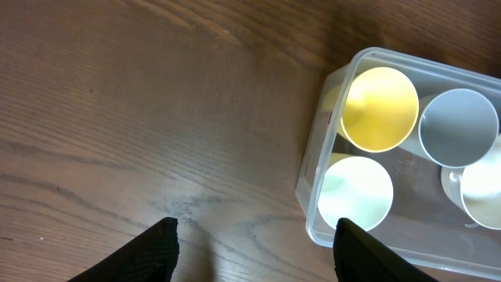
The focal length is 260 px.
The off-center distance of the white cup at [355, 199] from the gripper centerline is 101 mm to the right.
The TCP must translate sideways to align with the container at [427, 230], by 245 mm to the right.
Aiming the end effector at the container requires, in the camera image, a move down.
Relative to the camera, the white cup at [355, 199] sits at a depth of 247 mm.
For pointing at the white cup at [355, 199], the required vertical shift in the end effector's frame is down.
